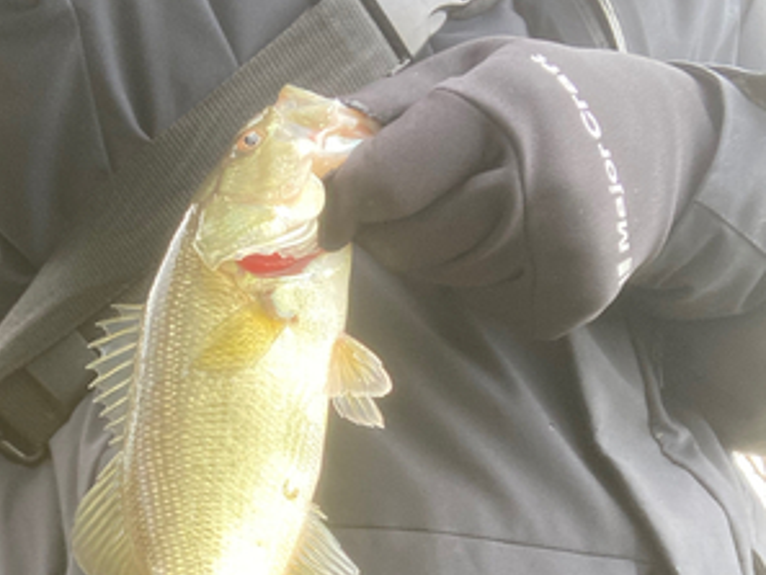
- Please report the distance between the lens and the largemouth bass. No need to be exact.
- ~0.41 metres
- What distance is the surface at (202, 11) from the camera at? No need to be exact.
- ~0.42 metres
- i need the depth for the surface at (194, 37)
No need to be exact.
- ~0.42 metres
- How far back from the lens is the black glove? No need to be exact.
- ~0.37 metres
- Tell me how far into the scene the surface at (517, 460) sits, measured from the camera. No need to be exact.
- ~0.44 metres
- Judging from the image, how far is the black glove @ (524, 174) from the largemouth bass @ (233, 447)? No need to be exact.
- ~0.13 metres
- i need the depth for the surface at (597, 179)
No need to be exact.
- ~0.38 metres
